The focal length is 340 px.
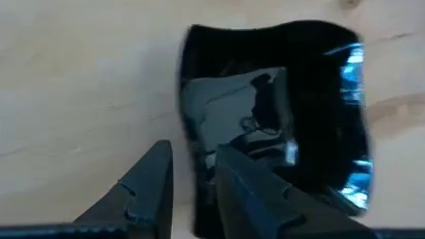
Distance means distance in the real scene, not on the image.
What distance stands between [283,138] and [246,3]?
7.2cm

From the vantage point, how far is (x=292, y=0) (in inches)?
7.36

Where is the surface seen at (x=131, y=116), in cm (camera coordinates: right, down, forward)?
(-3.8, -0.1, 15.6)

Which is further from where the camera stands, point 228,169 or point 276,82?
point 276,82

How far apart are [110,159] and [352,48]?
122 millimetres

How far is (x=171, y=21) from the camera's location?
0.531 feet

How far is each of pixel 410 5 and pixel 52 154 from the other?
0.733 feet

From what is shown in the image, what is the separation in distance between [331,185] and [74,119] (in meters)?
0.123

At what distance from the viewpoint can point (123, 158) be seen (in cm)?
15.6

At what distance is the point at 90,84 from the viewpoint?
5.84 inches

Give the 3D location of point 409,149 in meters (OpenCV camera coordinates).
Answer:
(0.118, 0.018, 0.222)

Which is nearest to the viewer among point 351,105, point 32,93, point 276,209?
point 276,209

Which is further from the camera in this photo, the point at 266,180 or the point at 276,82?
the point at 276,82

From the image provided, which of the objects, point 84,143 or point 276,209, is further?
point 84,143

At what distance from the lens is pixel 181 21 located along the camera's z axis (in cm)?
16.4

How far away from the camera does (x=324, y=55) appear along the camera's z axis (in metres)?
0.164

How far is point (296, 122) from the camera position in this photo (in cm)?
17.7

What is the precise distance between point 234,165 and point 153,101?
0.081 metres

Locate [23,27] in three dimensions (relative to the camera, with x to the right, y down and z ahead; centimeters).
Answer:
(-8.3, -4.0, 13.6)

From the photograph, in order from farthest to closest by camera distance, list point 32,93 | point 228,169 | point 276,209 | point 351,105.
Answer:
point 351,105, point 32,93, point 228,169, point 276,209

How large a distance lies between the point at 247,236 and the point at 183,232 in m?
0.096

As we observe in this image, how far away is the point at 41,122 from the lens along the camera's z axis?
141 millimetres

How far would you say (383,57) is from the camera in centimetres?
21.2
